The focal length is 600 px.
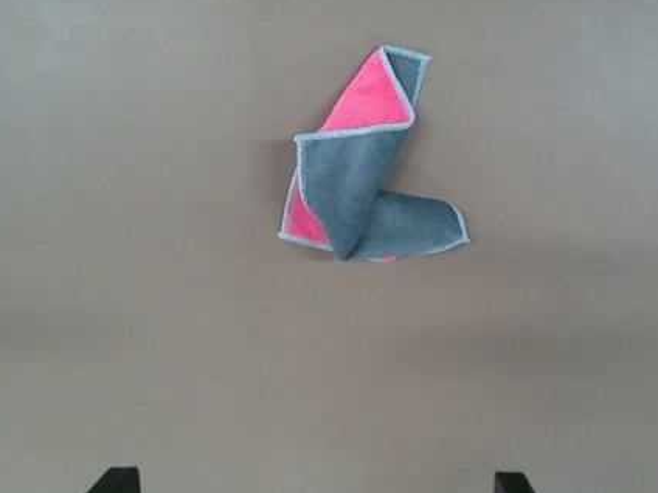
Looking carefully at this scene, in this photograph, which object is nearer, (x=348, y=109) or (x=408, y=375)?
(x=348, y=109)

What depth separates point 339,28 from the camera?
528 mm

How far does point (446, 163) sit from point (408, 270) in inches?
4.21

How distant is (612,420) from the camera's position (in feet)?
2.00

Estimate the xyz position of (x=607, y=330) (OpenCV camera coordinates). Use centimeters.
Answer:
(28.2, 8.6, 58.9)

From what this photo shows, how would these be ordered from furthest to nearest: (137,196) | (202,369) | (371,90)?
1. (202,369)
2. (137,196)
3. (371,90)

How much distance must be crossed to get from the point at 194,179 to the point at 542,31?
0.34m

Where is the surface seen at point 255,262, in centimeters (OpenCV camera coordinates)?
(-6.9, 1.6, 57.3)

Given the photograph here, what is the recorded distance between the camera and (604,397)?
60.4 centimetres

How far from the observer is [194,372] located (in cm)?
59.7

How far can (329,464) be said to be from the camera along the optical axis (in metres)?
0.62

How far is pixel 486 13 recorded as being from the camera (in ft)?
1.72

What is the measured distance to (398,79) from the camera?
0.53 m

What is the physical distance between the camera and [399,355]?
1.948 feet

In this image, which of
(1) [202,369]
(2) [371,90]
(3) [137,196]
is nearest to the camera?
(2) [371,90]

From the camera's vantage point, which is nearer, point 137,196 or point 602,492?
point 137,196

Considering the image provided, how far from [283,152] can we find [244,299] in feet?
0.48

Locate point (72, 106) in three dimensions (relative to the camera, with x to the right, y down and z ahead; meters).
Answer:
(-0.225, -0.123, 0.541)

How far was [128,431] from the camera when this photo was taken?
24.05 inches

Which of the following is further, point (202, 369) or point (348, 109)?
point (202, 369)

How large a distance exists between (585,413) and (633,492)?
118 millimetres

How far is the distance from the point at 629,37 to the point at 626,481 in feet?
1.50

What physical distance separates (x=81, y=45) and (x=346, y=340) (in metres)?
0.36
